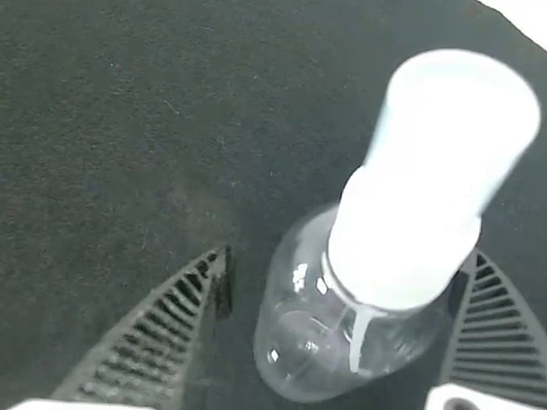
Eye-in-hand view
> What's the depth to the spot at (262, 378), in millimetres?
approx. 169 millimetres
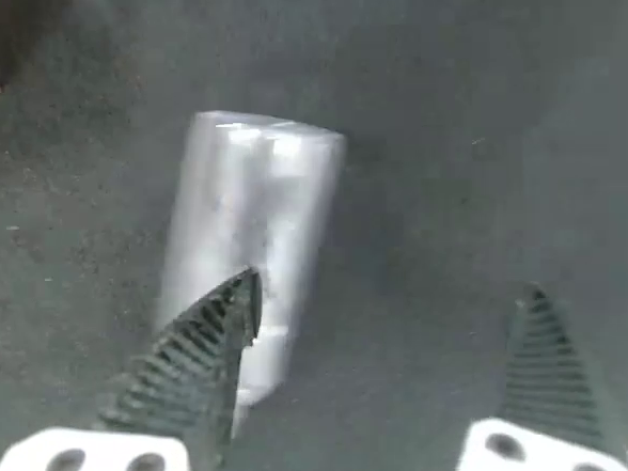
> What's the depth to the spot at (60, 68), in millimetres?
approx. 151 millimetres
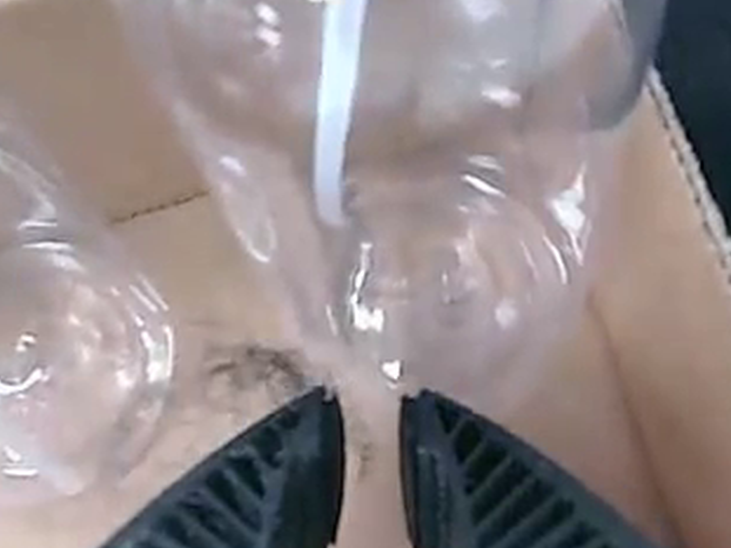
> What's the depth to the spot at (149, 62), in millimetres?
approx. 135 millimetres
